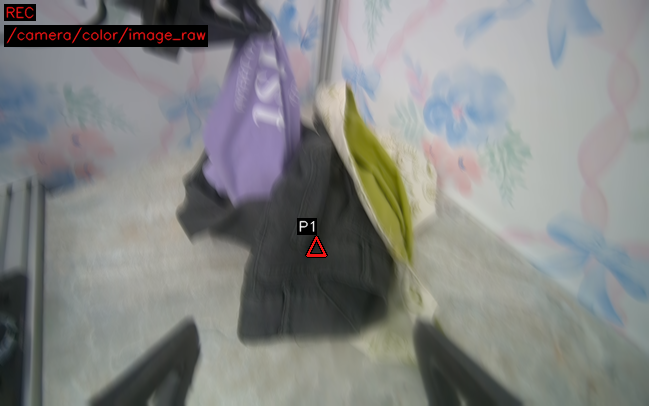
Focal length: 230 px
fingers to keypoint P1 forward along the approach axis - 16.6 cm.
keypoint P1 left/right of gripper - Right.
